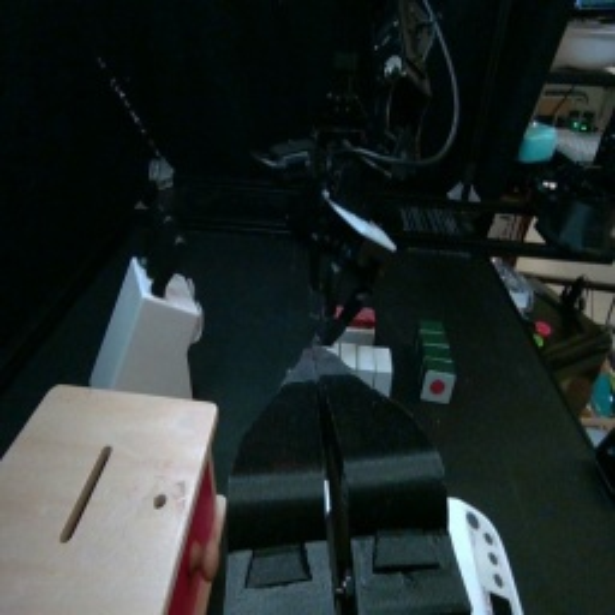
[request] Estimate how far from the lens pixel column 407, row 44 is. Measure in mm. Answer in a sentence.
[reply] The estimated depth of pixel column 407, row 44 from the camera is 387 mm.
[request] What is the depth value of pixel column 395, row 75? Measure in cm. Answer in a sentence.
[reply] Pixel column 395, row 75 is at a depth of 38.6 cm.
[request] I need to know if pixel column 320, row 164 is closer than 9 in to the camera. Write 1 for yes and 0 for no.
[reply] 0
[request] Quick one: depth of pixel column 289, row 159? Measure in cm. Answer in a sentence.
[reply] Seen from the camera, pixel column 289, row 159 lies at a depth of 38.5 cm.
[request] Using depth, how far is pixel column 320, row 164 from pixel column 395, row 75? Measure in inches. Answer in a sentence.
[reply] As the crow flies, pixel column 320, row 164 to pixel column 395, row 75 is 4.1 in.
